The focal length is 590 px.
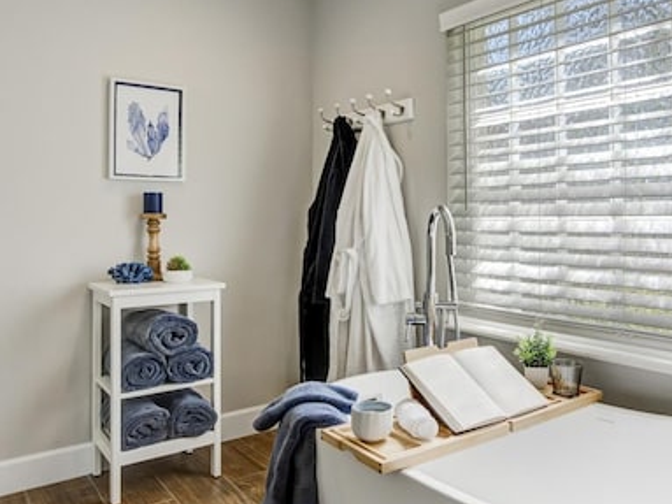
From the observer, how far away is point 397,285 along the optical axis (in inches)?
99.0

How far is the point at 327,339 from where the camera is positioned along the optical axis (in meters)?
2.97

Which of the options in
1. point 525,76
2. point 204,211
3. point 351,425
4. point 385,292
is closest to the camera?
point 351,425

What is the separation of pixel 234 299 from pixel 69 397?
0.86 m

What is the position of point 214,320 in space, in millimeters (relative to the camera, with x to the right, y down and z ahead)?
(-531, 299, 2674)

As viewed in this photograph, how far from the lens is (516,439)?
171cm

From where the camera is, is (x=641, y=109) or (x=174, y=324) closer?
(x=641, y=109)

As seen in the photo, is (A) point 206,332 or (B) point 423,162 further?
(A) point 206,332

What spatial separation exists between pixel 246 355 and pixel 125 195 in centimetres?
104

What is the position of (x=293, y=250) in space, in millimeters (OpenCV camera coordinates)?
(-229, -15, 3318)

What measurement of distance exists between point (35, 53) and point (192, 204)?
0.93 m

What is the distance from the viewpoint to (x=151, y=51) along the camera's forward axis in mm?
2829

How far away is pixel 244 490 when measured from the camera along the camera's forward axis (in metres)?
2.58

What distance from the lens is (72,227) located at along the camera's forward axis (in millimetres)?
2694

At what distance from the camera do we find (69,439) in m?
2.75

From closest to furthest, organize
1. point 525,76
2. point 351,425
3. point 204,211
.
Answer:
point 351,425, point 525,76, point 204,211

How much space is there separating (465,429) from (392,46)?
6.07 feet

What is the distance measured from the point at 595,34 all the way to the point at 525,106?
1.15 feet

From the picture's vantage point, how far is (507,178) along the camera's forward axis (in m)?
2.20

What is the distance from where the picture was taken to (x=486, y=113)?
227 centimetres

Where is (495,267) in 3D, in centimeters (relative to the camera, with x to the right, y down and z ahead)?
(63, 6, 226)

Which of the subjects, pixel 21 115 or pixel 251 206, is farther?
pixel 251 206

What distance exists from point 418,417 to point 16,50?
7.36 ft
